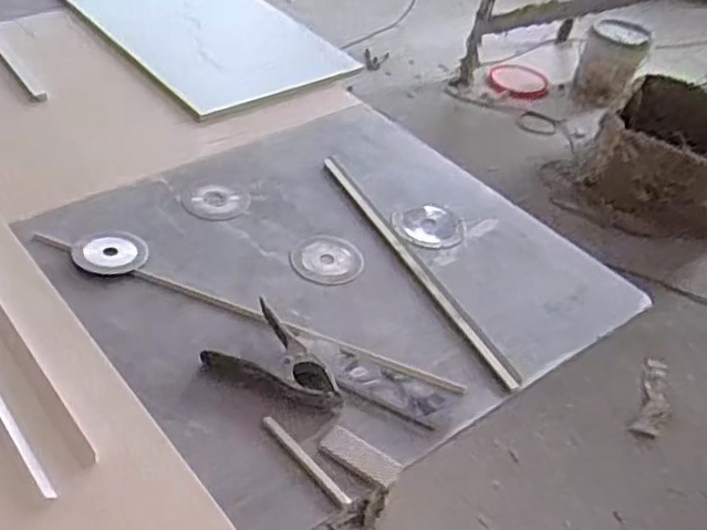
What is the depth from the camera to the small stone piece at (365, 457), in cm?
73.4
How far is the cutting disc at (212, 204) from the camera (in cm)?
102.6
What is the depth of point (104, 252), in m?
0.93
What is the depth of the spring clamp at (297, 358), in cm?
78.9
